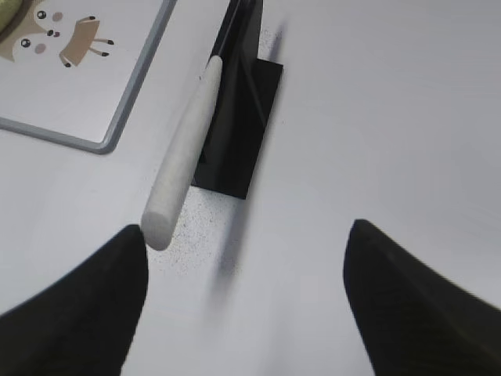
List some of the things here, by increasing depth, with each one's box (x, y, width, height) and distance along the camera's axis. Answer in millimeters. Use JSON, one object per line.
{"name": "white cylindrical rod", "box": [141, 56, 81, 195], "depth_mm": 213}
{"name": "black metal stand", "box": [193, 0, 90, 198], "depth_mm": 323}
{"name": "white tray", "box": [0, 0, 175, 154], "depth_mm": 399}

